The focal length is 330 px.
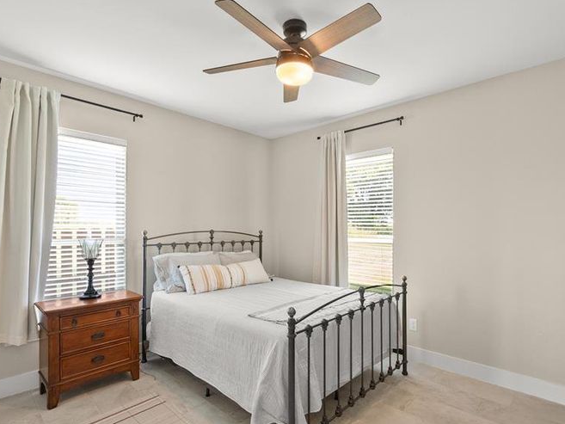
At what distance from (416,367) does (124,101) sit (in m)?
4.02

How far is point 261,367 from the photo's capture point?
2018 mm

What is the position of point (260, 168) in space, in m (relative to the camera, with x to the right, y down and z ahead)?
(-0.31, -0.62, 4.84)

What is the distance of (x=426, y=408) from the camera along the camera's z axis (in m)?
2.33

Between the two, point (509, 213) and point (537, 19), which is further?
point (509, 213)

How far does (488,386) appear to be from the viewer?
2628mm

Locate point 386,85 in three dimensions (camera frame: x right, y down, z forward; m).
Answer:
(0.99, -1.18, 3.06)

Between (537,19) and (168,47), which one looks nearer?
(537,19)

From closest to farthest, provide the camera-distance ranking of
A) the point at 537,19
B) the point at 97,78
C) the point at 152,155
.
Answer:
the point at 537,19, the point at 97,78, the point at 152,155

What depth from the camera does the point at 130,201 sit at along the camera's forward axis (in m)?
3.54

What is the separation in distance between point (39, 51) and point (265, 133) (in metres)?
2.60

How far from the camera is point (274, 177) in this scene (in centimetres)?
492

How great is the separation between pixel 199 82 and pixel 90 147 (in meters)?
1.24

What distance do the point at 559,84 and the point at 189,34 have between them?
2850 mm

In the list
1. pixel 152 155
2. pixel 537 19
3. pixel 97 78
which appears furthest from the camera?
pixel 152 155

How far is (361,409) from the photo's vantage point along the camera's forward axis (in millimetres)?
2366

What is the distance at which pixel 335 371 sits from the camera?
88.9 inches

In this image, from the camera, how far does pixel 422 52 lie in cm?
249

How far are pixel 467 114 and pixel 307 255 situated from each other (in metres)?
2.48

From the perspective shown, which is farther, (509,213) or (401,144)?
(401,144)

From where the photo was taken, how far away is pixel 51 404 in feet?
8.25

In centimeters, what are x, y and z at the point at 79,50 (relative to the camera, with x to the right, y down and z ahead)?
(-152, -121, 266)

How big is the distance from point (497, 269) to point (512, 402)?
1061mm
